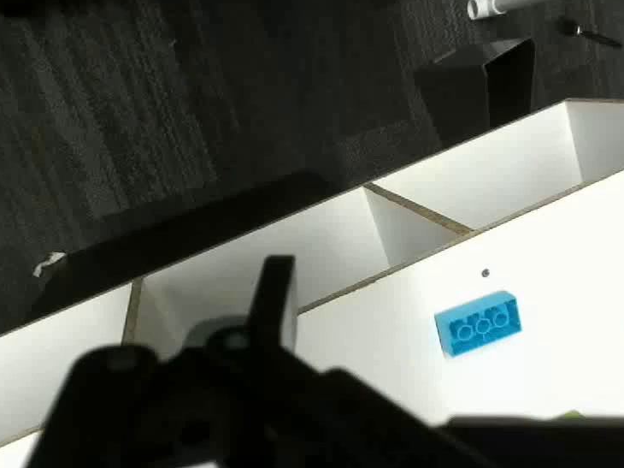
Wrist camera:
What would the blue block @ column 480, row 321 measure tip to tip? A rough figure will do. Approx. 0.07 m.
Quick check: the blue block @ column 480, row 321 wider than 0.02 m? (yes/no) Yes.
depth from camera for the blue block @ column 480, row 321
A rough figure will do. Approx. 0.51 m.
